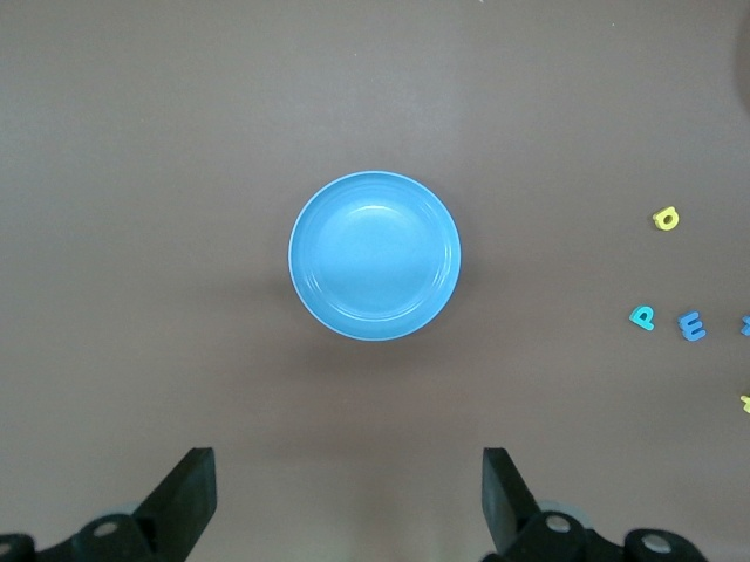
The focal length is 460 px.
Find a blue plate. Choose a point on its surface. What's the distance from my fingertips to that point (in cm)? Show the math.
Where the fingertips would meet: pixel (350, 457), depth ≈ 16.4 cm
Blue plate: pixel (373, 245), depth ≈ 53.7 cm
Ahead = object depth - fingertip depth = 53.7 - 16.4 = 37.3 cm
Right of the fingertips ≈ 0.4 cm
Down from the fingertips ≈ -11.0 cm
Distance = sqrt(ahead^2 + right^2 + down^2) = sqrt(37.3^2 + 0.4^2 + (-11.0)^2) = 38.9 cm
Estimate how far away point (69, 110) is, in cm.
50.2
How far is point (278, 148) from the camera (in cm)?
51.6
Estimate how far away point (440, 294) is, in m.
0.538
